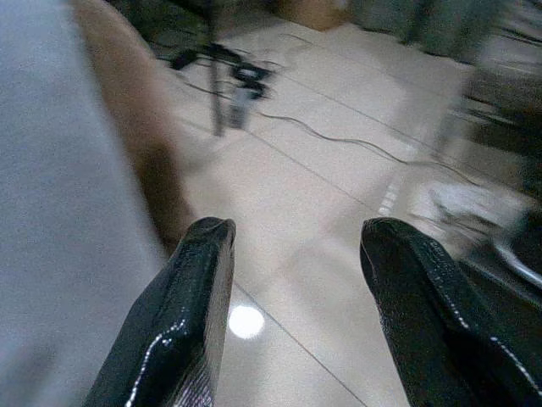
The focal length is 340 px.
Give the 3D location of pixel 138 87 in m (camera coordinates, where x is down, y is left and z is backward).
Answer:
(-0.161, 0.189, -0.493)

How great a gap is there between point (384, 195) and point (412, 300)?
3.703ft

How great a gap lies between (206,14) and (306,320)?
93.9cm

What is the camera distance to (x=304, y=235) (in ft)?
3.348

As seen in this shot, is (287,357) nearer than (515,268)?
No

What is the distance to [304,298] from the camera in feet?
2.914

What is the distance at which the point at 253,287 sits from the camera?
904 mm

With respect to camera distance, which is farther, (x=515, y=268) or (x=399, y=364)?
(x=515, y=268)

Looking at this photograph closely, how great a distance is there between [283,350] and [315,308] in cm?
13.3

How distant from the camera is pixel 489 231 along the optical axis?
966mm

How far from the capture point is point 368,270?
0.104 m

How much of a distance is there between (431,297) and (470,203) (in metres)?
1.106

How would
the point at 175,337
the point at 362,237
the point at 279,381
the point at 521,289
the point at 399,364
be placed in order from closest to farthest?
the point at 175,337
the point at 399,364
the point at 362,237
the point at 521,289
the point at 279,381

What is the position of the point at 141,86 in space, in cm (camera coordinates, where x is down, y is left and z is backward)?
(-16.3, 18.6, -49.4)

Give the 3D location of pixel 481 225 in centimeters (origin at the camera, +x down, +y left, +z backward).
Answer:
(7.0, -60.0, -98.4)

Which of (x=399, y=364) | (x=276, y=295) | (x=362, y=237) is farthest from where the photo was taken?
(x=276, y=295)

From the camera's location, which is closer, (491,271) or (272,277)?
(491,271)

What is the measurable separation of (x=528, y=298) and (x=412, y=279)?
26.44 inches

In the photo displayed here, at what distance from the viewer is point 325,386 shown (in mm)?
751

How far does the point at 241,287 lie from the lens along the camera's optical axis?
35.48 inches

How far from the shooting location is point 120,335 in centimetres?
6.1

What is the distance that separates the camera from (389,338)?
0.087 metres

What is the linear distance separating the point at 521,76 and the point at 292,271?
0.883 metres
